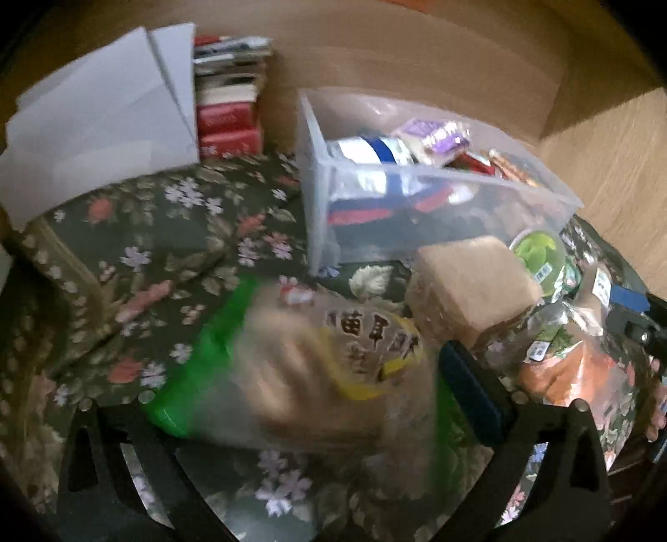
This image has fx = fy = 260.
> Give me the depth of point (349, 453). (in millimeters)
86
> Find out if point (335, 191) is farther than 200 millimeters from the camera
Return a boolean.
False
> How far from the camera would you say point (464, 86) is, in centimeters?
26.9
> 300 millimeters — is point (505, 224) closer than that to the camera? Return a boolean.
True
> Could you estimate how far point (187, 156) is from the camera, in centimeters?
18.5
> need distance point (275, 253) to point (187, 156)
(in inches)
5.2
